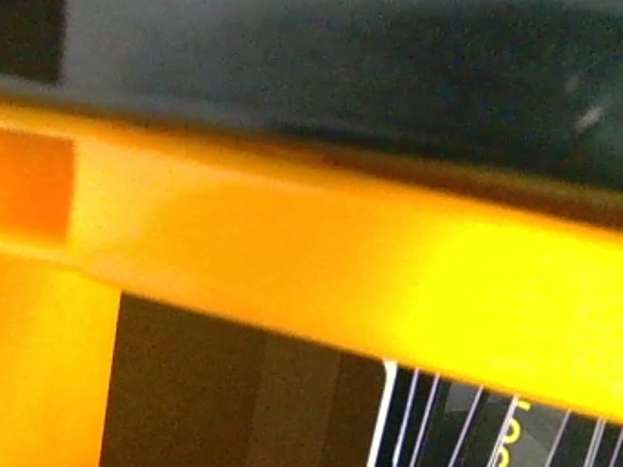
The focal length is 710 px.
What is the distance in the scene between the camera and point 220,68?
0.039m

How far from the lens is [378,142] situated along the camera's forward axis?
3.8 cm

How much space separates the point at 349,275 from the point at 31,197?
0.020 meters

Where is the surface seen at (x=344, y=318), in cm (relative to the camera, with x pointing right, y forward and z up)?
(0.2, 4.0, -0.5)

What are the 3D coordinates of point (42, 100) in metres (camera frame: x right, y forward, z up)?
(-0.016, 0.042, 0.008)

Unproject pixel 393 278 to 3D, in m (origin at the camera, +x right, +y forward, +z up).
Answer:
(0.005, 0.040, -0.003)

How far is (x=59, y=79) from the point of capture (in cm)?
4.1

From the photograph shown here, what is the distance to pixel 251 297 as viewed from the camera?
4.1cm

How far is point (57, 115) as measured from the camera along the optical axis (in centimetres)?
4.3

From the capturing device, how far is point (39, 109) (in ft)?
0.143

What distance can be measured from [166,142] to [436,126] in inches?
0.61

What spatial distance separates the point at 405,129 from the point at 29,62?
0.86 inches

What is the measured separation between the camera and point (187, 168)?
0.041 metres

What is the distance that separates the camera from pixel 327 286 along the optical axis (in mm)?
41

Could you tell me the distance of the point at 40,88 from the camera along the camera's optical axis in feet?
0.137
